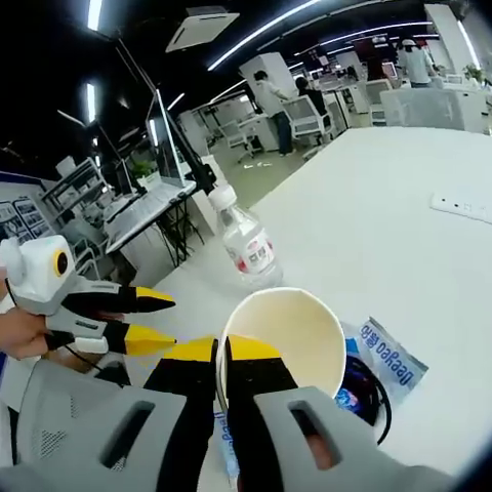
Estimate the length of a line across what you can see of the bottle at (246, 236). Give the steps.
Real span ≈ 5.2 cm
Edges: (225, 248), (262, 228)
Apparent span = √((262 - 225)² + (248 - 228)²) = 42 px
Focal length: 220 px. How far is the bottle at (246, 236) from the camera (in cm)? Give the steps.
Distance from the camera = focal length · real span / apparent span = 220 · 5.2 / 42 = 27.2 cm
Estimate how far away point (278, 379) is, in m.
0.063
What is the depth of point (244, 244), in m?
0.258
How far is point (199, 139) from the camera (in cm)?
487.9
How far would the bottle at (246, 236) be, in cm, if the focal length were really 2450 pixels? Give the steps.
Distance from the camera = focal length · real span / apparent span = 2450 · 5.2 / 42 = 303.3 cm
